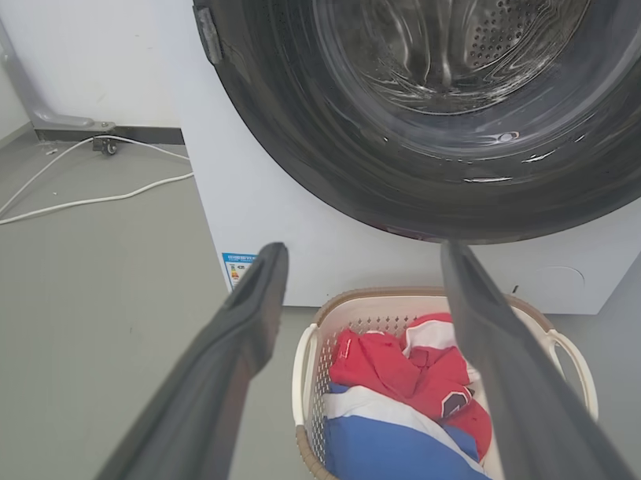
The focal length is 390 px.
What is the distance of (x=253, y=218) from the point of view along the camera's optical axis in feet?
1.721

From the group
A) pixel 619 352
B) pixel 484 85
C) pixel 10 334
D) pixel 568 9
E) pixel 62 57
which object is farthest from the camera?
pixel 62 57

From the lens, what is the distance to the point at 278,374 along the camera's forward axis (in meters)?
0.585

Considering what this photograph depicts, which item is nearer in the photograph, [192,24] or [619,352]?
[192,24]

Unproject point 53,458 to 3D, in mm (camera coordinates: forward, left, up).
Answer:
(532, 335, -276)

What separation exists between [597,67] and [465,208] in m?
0.201

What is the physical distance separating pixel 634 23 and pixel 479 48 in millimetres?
149

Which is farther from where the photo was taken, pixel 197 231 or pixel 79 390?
pixel 197 231

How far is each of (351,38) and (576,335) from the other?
57.8 centimetres

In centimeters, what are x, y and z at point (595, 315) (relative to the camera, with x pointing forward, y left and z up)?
(61.6, -48.6, -13.7)

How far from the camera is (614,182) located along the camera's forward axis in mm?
365

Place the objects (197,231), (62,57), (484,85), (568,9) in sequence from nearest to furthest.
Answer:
1. (568,9)
2. (484,85)
3. (197,231)
4. (62,57)

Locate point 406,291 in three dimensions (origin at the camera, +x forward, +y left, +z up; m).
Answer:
(0.498, -0.112, -0.069)

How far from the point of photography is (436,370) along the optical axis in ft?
1.590

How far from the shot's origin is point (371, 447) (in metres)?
0.384

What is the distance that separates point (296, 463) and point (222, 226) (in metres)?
0.318

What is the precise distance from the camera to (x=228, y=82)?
37.3 cm

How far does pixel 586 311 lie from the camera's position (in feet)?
1.919

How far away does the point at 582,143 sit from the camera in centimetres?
35.8

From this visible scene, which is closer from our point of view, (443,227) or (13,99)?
(443,227)

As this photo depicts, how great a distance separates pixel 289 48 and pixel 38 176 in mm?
960

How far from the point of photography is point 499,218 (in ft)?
1.375

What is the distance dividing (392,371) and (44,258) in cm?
72.9
